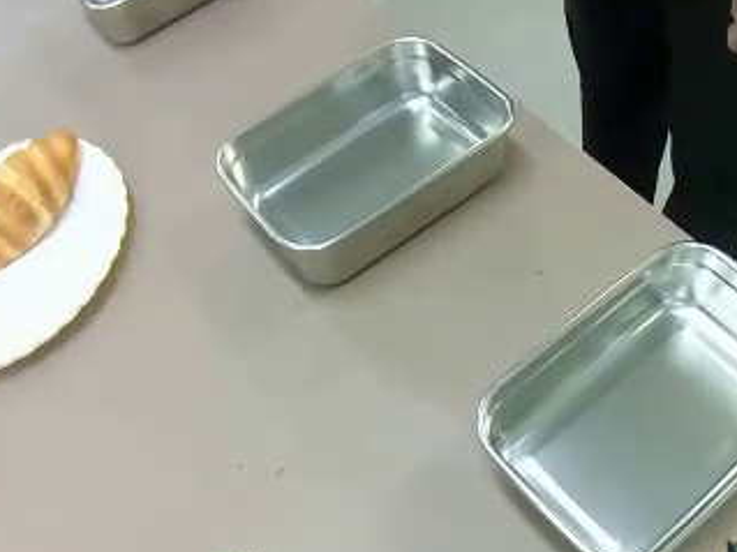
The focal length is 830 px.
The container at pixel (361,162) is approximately nineteen centimetres in width.
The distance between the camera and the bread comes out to fifty-six centimetres.
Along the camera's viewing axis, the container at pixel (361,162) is fifty-nine centimetres out.
